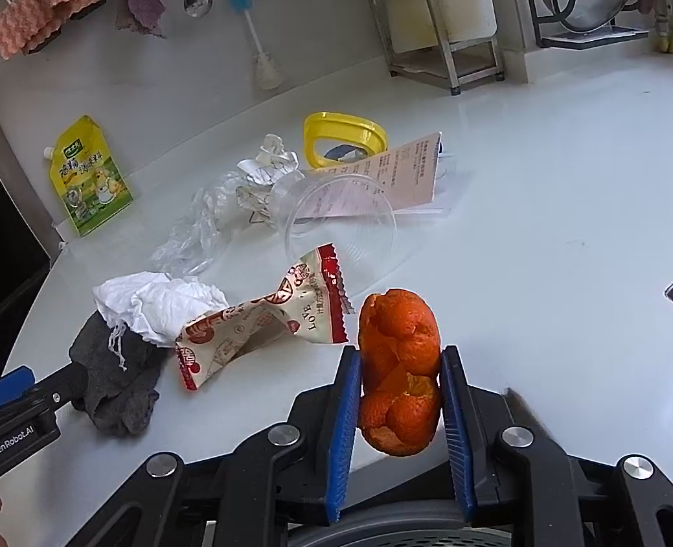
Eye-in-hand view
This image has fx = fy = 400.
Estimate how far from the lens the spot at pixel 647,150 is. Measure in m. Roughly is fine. about 0.23 m
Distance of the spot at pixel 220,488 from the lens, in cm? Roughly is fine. about 7 cm
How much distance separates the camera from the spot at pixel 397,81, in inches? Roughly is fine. about 23 in
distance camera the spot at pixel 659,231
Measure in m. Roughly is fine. about 0.17 m
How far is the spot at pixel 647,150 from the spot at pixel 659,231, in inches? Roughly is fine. about 4 in
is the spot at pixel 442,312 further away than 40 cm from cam no
